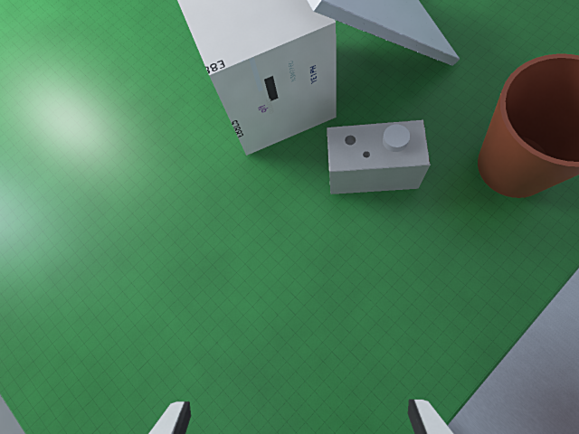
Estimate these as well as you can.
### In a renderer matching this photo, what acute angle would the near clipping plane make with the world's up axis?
71 deg

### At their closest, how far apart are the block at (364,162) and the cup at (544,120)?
4.0 cm

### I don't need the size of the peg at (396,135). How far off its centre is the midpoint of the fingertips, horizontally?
16.5 cm

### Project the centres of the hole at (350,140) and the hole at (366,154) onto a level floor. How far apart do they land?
1.6 cm

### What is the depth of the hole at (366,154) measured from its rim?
0.6 cm

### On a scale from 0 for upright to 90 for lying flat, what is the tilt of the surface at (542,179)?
8 deg

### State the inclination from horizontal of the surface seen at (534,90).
82 deg

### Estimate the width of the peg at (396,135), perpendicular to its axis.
1.7 cm

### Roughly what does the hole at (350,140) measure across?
0.8 cm

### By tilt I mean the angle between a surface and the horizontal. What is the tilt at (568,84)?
81 deg

